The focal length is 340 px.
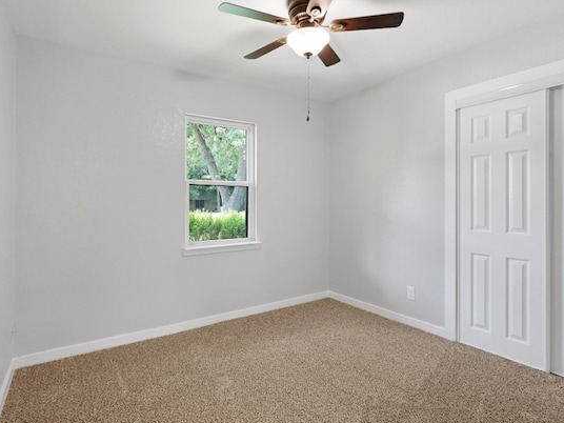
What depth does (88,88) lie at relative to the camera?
109 inches

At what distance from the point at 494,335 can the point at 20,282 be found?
146 inches

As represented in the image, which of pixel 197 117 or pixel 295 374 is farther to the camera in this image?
pixel 197 117

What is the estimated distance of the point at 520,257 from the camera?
2.61 metres

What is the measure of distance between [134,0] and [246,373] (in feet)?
8.59

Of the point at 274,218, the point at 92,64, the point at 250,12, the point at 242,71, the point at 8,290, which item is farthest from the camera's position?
the point at 274,218

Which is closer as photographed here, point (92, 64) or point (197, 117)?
point (92, 64)

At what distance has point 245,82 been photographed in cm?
360

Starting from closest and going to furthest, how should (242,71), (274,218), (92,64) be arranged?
(92,64)
(242,71)
(274,218)

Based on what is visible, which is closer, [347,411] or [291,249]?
[347,411]

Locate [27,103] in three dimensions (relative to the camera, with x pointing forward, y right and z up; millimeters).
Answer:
(2527, -1913, 813)

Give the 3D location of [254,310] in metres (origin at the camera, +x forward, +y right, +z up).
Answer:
(3.75, -0.31, -1.09)

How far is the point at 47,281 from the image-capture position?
2631 mm

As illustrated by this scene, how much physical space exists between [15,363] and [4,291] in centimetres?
69

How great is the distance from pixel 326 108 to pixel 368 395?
3.27m

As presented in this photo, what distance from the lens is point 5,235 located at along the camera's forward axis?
2.22 metres

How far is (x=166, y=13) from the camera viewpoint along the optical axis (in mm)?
2261

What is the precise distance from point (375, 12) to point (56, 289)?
3.13 metres

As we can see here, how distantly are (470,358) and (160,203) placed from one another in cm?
292

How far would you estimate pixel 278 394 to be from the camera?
2.20 m

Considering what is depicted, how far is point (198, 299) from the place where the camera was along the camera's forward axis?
337 centimetres

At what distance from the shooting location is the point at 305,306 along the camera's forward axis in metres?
4.00

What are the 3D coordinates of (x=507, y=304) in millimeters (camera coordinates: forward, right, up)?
(2696, 1780, -733)
